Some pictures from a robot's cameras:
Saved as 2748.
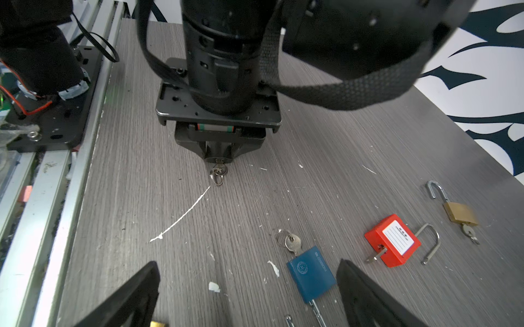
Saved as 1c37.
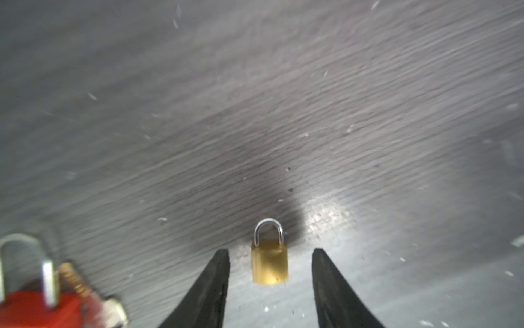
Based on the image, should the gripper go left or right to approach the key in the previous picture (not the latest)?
right
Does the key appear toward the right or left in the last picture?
left
